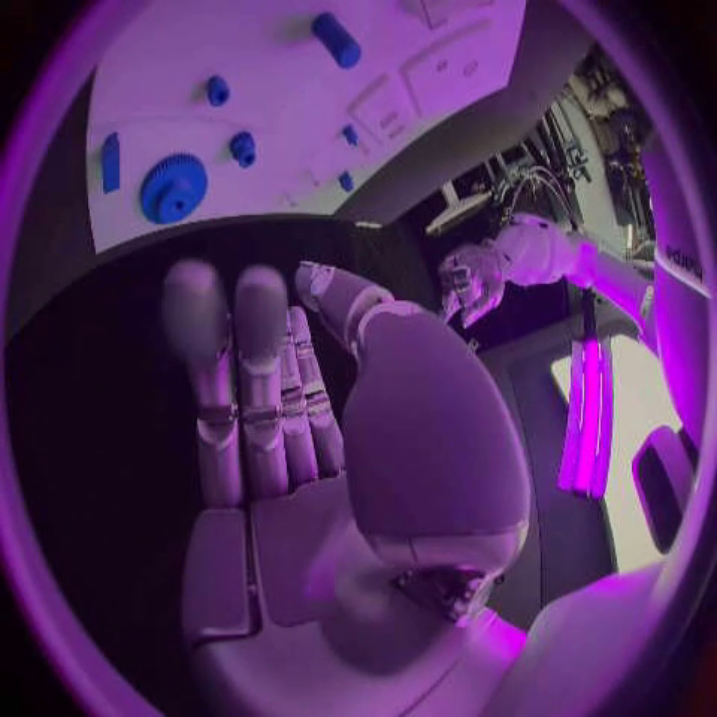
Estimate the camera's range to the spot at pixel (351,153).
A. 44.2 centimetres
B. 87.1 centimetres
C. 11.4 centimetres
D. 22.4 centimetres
D. 22.4 centimetres
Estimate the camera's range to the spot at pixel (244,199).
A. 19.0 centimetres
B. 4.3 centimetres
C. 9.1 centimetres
A. 19.0 centimetres
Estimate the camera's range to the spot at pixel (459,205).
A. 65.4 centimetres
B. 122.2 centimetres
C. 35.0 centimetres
B. 122.2 centimetres
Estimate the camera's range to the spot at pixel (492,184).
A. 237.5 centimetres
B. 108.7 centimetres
B. 108.7 centimetres
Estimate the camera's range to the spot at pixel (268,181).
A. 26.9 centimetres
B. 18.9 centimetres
B. 18.9 centimetres
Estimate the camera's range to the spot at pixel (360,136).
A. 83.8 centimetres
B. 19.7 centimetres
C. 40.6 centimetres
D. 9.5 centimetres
B. 19.7 centimetres
